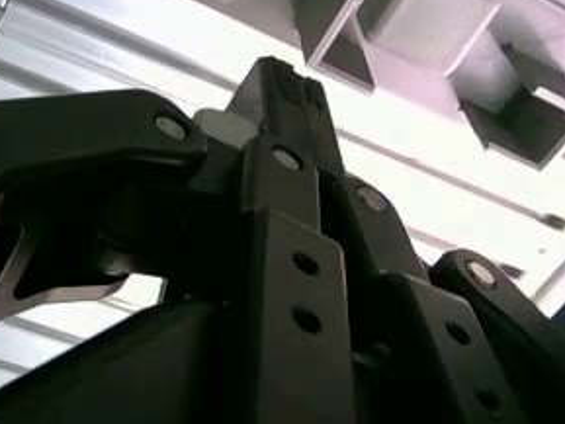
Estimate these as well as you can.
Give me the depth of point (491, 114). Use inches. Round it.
15 in.

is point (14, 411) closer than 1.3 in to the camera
No.

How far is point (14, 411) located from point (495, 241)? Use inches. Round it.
16 in.

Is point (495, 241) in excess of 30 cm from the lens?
Yes.

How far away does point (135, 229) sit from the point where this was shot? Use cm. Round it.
11 cm.

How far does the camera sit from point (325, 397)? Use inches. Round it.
3 in.

